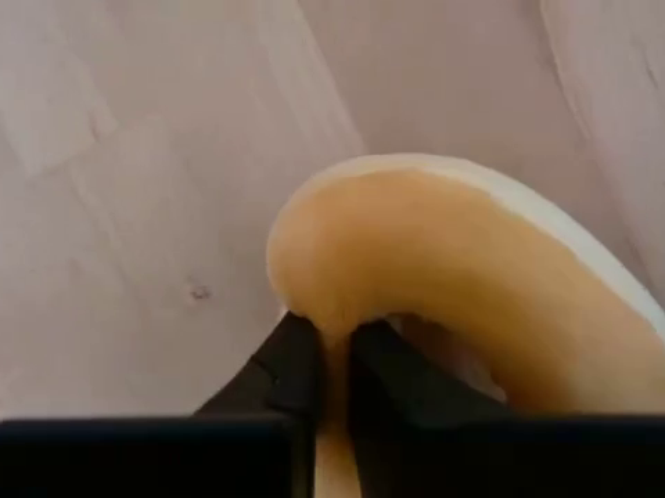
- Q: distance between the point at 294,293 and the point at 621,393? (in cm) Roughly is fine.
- 7 cm
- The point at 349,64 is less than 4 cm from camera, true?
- nope
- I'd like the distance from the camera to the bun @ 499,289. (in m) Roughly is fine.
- 0.09 m
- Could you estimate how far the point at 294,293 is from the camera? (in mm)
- 97 mm
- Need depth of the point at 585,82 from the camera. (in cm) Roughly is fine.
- 11 cm
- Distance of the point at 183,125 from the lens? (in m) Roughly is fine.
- 0.12 m
